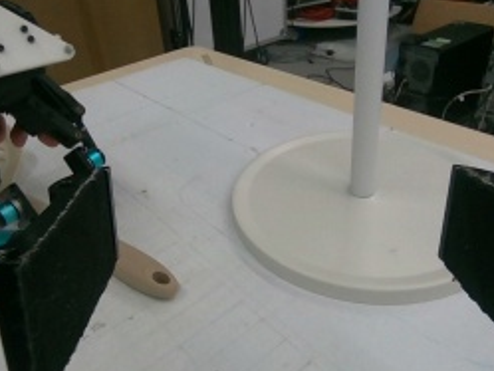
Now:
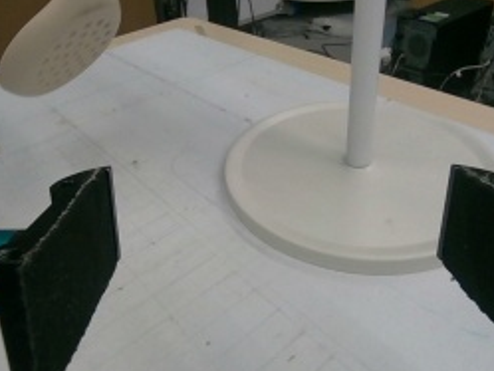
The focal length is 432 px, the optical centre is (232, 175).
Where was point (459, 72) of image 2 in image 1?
[462, 96]
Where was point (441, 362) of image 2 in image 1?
out of view
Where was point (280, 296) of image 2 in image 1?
[287, 326]
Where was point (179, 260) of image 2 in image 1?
[188, 289]
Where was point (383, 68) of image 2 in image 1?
[387, 92]
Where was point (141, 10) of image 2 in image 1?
[149, 40]
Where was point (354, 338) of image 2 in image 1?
[360, 368]
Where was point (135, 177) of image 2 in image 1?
[145, 206]
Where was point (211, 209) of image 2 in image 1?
[219, 238]
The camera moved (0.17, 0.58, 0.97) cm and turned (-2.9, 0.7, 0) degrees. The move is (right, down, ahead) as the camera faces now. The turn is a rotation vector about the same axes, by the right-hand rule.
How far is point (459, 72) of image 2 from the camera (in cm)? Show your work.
Same point in image 1: (462, 96)
Lens distortion: small
With the camera's turn undone = (462, 96) rotated by (2.9, -0.7, 0) degrees = (458, 74)
Disparity in y = 74 − 72 = 2 px, too small to triangulate
Estimated depth ≈ 173.7 cm
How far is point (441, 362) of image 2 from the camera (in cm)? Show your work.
Same point in image 1: out of view, so can't triangulate
Estimated depth ≈ 20.5 cm
